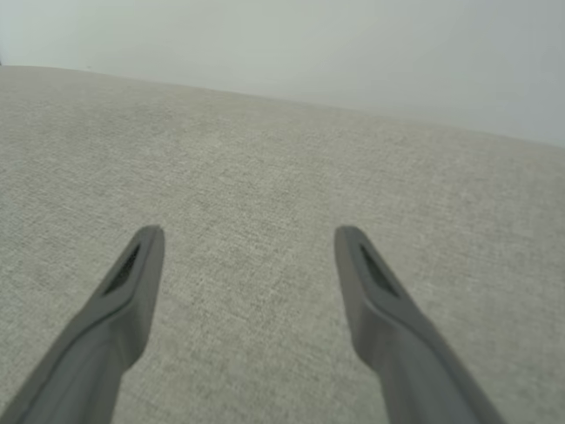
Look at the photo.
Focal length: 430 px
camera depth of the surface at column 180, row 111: 325 mm
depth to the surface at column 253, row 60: 547 mm
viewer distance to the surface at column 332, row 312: 155 mm
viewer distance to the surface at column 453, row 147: 279 mm
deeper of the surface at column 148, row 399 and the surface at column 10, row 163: the surface at column 10, row 163
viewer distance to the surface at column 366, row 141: 281 mm
